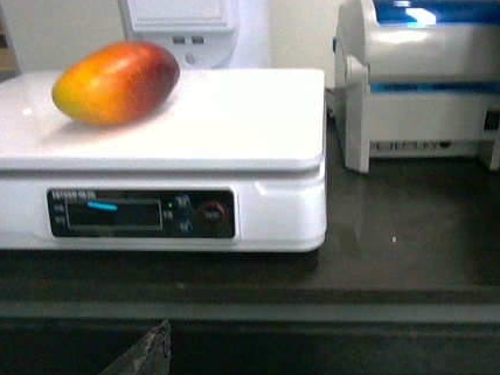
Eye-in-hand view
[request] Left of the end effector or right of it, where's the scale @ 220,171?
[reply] Left.
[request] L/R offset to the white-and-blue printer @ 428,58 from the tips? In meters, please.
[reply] 0.094 meters right.
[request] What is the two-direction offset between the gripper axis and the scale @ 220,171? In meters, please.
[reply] 0.075 meters left and 0.053 meters down.
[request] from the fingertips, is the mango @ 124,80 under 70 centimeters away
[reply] Yes.
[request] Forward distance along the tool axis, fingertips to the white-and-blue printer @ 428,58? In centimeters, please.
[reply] About 39.5 centimeters.
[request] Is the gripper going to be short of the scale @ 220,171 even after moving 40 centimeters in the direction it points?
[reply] No.
